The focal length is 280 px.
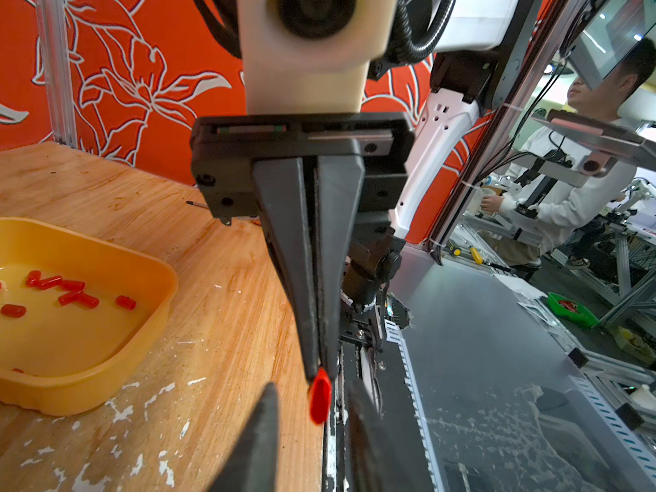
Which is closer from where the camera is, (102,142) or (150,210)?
(150,210)

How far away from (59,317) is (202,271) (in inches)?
7.02

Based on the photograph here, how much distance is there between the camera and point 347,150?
0.393ft

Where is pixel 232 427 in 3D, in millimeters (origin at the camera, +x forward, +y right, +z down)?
(274, -96, 169)

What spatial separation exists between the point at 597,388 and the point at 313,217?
2.288 ft

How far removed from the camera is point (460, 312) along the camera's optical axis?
59.4 centimetres

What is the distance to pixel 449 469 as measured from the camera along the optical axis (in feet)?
1.051

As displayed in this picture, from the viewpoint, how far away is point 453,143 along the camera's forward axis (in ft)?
1.301

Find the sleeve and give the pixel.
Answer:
(320, 401)

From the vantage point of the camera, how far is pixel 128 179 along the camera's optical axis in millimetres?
590

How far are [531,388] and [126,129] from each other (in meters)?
1.015

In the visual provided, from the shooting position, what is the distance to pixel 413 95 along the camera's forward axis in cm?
63.9

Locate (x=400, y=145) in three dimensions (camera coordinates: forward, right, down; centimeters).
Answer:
(13.7, 3.5, -4.7)

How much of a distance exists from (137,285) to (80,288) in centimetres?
6.8

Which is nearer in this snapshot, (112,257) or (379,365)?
(112,257)

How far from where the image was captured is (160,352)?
30.8 cm

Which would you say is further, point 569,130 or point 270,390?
point 569,130

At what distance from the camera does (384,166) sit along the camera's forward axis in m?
0.134

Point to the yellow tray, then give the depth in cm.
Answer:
(150, 272), 33.4 cm
